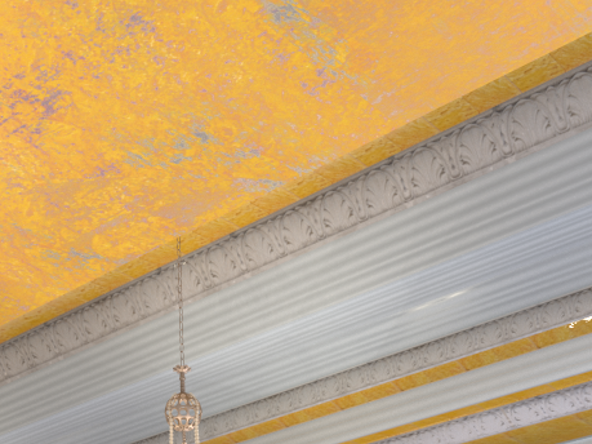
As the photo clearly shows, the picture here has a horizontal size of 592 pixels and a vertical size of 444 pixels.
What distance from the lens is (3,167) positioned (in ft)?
9.13

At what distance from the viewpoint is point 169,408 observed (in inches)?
227

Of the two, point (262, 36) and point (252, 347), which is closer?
point (262, 36)

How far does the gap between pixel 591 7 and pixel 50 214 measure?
1.36 m

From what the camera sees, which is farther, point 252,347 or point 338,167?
point 252,347

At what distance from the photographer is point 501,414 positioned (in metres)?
6.42

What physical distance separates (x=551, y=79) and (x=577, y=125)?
0.78 ft

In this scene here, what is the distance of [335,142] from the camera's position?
9.13 feet

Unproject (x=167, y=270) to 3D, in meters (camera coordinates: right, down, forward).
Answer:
(-0.78, 0.28, 6.97)

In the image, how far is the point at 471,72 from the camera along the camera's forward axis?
259 cm

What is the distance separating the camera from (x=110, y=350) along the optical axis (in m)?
7.36

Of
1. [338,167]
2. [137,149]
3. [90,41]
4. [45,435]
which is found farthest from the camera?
[45,435]

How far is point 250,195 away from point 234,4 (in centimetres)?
68

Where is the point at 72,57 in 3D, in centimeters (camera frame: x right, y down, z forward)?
(-45, -31, 246)

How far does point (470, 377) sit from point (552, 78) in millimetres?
1647

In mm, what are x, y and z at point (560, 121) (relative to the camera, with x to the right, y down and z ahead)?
(1220, -422, 5643)

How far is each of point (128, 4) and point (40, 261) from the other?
1054 millimetres

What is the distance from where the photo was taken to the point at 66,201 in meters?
2.93

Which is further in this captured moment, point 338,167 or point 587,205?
point 338,167

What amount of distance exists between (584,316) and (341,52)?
3.78 meters

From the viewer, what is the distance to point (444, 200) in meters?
6.00

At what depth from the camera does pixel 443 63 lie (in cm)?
256

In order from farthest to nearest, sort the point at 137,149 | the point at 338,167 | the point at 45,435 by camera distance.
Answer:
the point at 45,435 > the point at 338,167 > the point at 137,149
